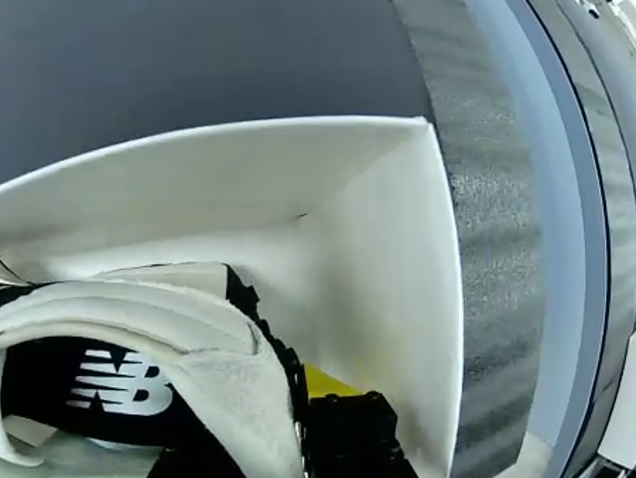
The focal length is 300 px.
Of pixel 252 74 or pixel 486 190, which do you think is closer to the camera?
pixel 252 74

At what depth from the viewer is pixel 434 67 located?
0.229 meters

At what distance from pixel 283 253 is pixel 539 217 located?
260 millimetres

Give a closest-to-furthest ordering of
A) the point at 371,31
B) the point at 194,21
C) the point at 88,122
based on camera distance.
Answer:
the point at 88,122
the point at 194,21
the point at 371,31

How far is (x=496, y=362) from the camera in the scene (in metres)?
0.227

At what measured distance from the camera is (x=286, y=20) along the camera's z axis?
20.3cm

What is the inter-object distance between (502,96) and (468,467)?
391mm

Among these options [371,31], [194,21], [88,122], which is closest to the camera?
[88,122]

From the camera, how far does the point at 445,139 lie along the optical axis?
0.728ft

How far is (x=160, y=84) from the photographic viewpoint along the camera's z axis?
0.178 metres

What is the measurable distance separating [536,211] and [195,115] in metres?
0.318

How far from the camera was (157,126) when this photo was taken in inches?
6.95

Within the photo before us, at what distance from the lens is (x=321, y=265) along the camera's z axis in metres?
0.183

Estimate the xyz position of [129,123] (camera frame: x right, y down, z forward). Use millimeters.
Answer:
(-133, -86, 172)

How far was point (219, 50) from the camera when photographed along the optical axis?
0.189m

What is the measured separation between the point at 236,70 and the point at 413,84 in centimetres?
14.4

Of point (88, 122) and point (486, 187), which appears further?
point (486, 187)

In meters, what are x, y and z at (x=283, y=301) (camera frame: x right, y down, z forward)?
(-0.022, 0.040, 0.186)

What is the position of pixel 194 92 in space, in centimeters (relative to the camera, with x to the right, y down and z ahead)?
(-8.6, -10.7, 18.3)

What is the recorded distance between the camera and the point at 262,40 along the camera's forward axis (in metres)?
0.197

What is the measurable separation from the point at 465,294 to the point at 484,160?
4.62 inches

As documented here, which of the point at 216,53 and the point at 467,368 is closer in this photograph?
the point at 216,53

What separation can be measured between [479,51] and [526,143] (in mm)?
113
